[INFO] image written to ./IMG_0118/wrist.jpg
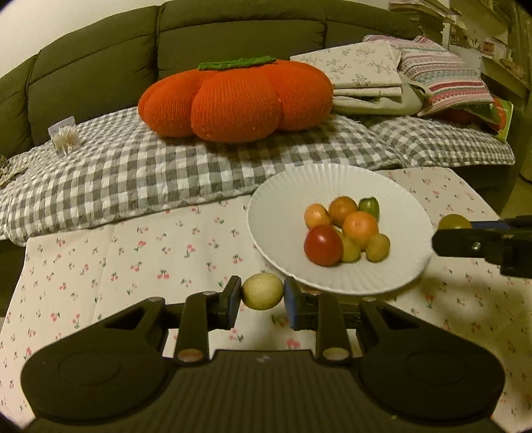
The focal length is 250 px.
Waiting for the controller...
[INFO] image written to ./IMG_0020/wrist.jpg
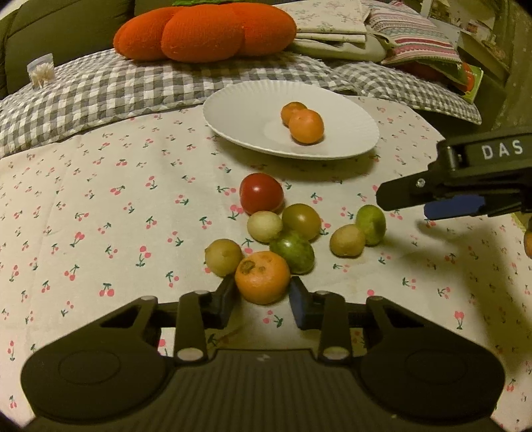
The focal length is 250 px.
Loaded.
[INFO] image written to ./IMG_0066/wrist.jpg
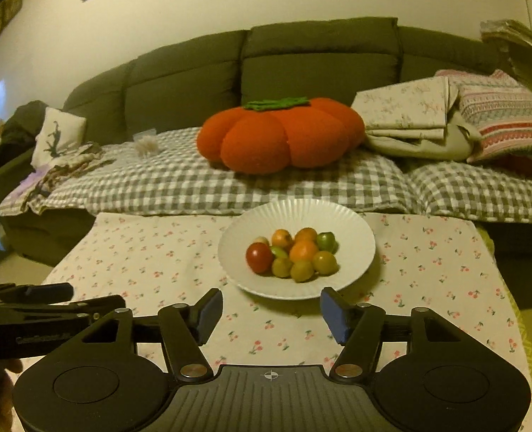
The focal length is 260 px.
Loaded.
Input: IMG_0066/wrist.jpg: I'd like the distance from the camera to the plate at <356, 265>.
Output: 305 mm.
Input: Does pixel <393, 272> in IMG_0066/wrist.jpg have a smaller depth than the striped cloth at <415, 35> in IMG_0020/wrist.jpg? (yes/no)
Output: Yes.
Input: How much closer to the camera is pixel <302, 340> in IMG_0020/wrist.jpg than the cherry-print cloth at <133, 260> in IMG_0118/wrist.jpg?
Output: 124 mm.
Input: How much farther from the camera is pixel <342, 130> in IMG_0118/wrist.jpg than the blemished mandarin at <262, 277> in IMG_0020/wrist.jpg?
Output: 283 mm.
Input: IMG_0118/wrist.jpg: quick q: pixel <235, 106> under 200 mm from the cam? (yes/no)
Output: No.
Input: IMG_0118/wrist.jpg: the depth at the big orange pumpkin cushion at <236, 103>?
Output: 300 mm.
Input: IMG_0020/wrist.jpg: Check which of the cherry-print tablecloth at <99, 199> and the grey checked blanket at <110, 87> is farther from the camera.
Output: The grey checked blanket.
